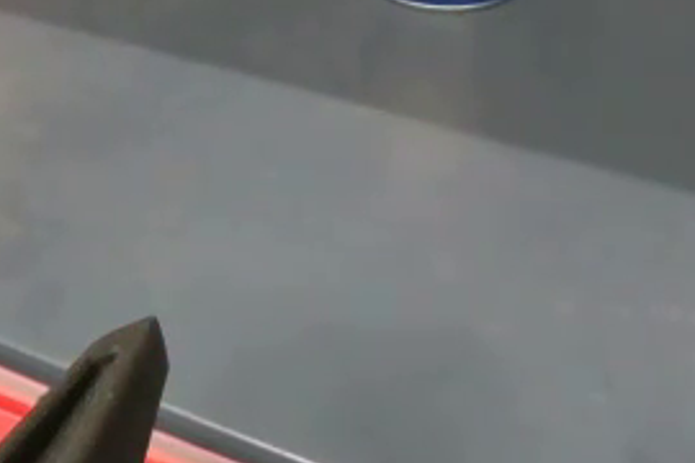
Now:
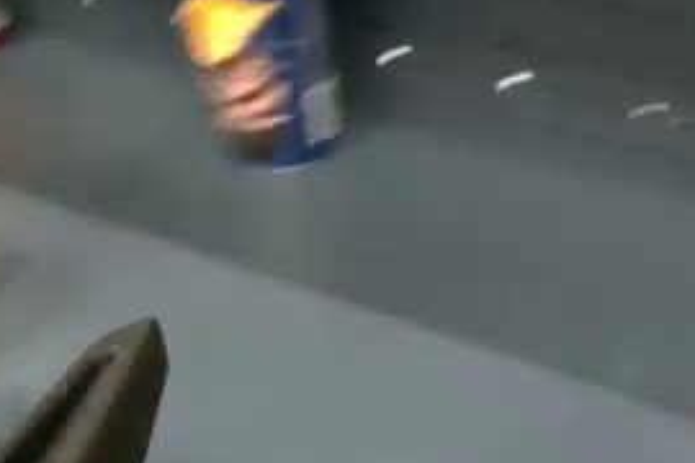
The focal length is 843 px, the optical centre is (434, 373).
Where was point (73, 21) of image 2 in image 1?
out of view
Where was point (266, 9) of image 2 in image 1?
out of view
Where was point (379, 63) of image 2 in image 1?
out of view
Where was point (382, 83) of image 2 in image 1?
out of view
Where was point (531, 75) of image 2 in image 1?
out of view
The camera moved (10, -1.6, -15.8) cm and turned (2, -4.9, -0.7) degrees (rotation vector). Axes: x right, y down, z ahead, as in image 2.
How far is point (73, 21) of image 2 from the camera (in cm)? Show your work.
In image 1: out of view, so can't triangulate
Depth by eye ~ 56.6 cm
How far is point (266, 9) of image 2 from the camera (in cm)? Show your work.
In image 1: out of view, so can't triangulate
Depth by eye ~ 41.0 cm
